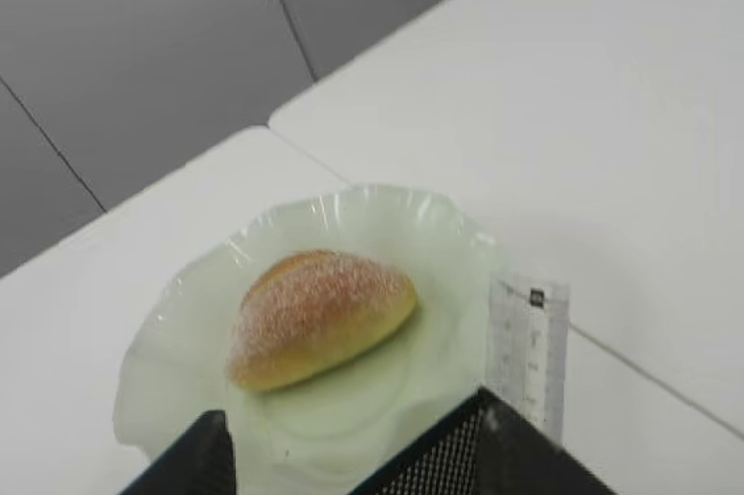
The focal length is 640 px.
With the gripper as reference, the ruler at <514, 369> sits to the right.
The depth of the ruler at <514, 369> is seven inches.
